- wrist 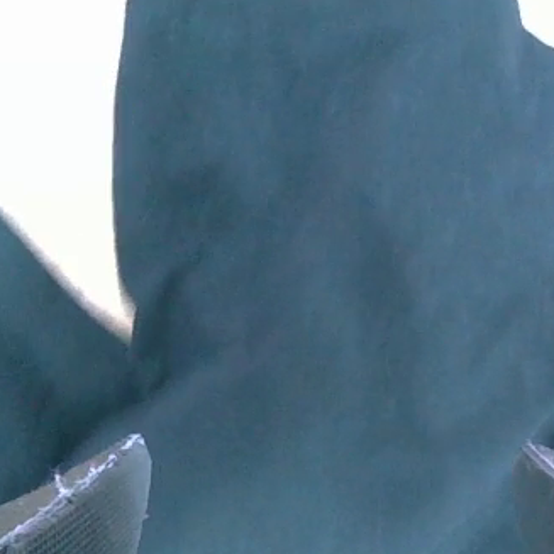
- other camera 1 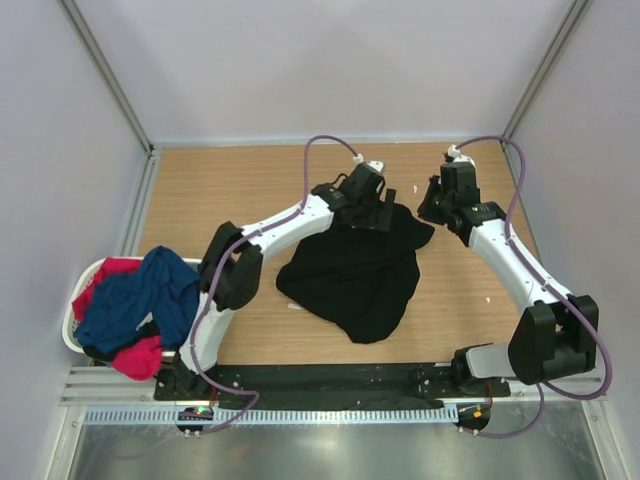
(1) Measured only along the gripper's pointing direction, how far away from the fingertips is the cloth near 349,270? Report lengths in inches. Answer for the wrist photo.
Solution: roughly 3.8 inches
